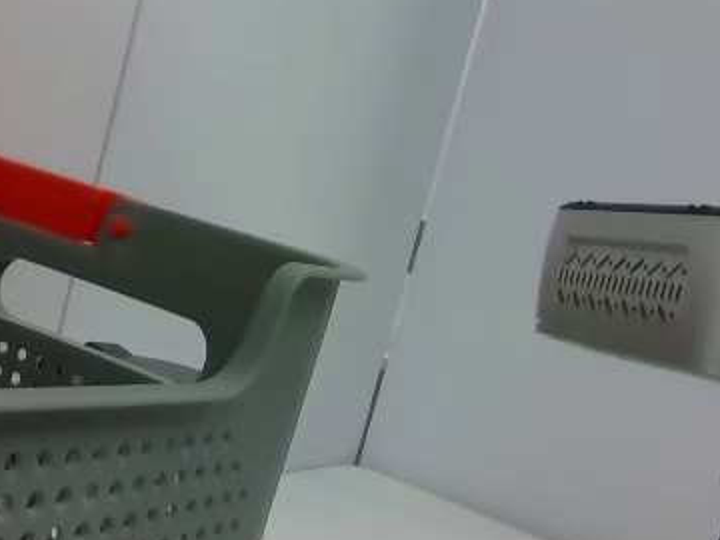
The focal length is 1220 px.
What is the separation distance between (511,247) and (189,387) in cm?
65.7

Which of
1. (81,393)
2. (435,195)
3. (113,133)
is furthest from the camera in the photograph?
(435,195)

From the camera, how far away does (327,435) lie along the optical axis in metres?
0.95

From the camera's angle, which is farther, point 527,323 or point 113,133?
point 527,323

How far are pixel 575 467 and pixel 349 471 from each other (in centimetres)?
17.5

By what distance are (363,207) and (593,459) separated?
0.25 m

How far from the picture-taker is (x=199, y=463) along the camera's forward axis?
341mm

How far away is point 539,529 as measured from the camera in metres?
0.94

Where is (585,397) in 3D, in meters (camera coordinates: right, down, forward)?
(0.167, 0.095, 0.928)

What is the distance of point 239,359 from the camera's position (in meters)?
0.34

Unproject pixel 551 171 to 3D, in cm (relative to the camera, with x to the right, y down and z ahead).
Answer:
(14.5, -7.5, 94.6)

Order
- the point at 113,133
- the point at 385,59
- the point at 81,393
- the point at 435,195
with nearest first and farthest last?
the point at 81,393 → the point at 113,133 → the point at 385,59 → the point at 435,195

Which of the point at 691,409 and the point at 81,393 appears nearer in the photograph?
the point at 81,393

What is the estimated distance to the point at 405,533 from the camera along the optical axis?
84.1 cm

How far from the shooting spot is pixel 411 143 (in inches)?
36.72

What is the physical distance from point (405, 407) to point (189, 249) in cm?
55.8

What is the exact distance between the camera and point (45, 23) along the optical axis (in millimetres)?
586

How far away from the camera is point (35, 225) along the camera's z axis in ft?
1.61

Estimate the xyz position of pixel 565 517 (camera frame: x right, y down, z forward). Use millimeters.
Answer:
(153, 186, 929)

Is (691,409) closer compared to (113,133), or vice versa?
(113,133)

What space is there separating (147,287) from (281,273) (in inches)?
4.95

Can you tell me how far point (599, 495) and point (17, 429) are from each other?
0.71m

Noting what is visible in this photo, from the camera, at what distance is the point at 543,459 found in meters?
0.94
